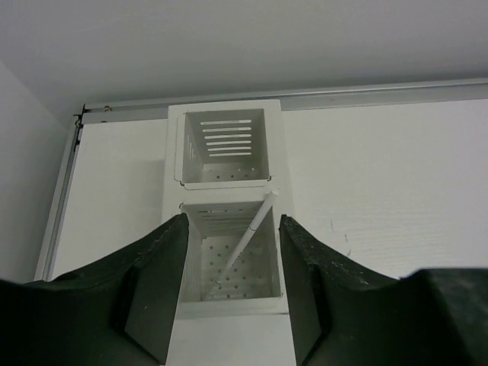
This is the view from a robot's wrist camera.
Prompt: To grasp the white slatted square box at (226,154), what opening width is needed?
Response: 10.4 cm

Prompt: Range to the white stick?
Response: 23.7 cm

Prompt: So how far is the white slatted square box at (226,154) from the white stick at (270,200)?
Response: 13.3 cm

